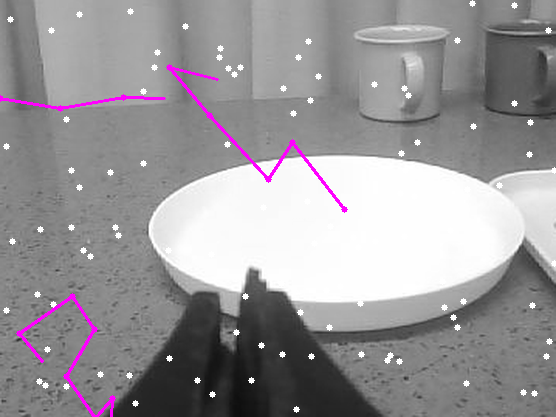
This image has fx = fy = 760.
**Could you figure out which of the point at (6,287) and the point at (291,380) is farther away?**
point at (6,287)

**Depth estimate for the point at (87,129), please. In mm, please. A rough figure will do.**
649

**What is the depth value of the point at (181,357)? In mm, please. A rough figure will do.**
99

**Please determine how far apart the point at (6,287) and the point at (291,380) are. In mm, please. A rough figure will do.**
312

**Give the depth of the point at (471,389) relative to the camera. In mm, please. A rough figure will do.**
282

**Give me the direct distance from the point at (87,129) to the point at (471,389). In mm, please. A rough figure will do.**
456

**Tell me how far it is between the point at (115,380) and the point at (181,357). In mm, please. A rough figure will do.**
206

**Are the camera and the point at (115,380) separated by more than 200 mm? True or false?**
true

